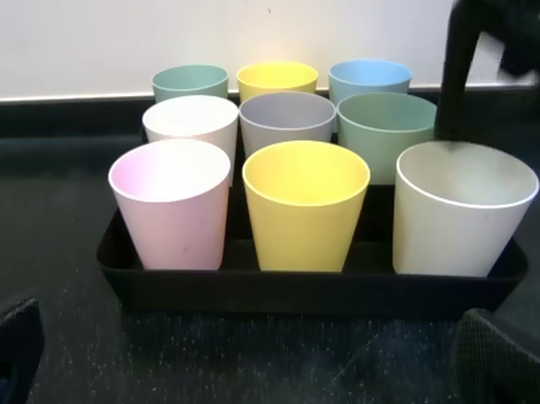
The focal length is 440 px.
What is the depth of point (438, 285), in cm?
24.8
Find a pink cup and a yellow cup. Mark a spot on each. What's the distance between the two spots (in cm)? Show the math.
Pink cup: at (170, 174), depth ≈ 28.5 cm
Yellow cup: at (307, 175), depth ≈ 28.6 cm
Difference across the image ≈ 9.0 cm
Depth difference = 28.6 − 28.5 = 0.1 cm
Straight-line distance = √(difference across the image² + depth difference²) = √(9.0² + 0.1²) = 9.0 cm
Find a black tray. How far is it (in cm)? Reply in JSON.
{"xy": [366, 290], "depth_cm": 25.5}
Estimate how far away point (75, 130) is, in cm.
49.4
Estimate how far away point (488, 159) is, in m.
0.260
